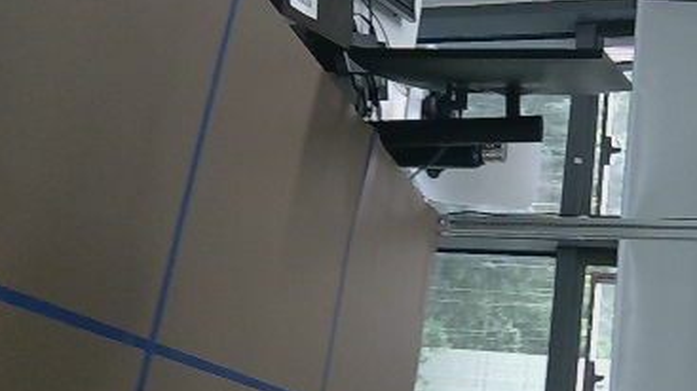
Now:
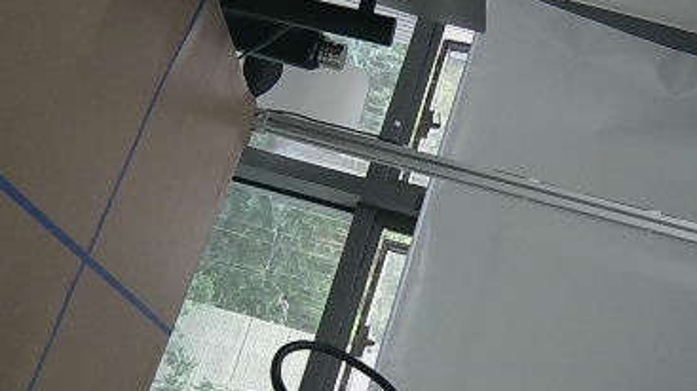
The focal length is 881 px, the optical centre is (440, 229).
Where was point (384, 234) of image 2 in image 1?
[589, 269]
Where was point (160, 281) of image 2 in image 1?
out of view
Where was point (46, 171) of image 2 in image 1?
[274, 353]
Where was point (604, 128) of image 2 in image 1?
out of view
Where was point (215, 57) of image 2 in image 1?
[391, 189]
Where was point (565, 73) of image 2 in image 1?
out of view
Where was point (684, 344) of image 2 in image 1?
out of view
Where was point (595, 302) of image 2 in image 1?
out of view
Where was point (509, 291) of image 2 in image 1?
out of view
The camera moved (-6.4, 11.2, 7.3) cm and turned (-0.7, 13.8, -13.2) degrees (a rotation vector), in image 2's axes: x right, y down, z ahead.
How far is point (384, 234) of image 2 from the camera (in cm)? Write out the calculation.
Same point in image 1: (589, 269)
Lens distortion: small
With the camera's turn undone = (589, 269) rotated by (0.7, -13.8, 13.2) degrees = (365, 266)
Parallax in y = 266 - 234 = 32 px
Pixels from centre = 266 - 229 = 37 px
Depth = (focal length * move down - pixels from centre * move ahead) / parallax = (881 * 11.2 - 37 * 7.3) / 32 = (9867.2 - 270.1) / 32 = 9597.1 / 32 = 299.9 cm
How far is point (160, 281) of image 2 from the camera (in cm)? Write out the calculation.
Same point in image 1: out of view, so can't triangulate
Depth: about 127.1 cm
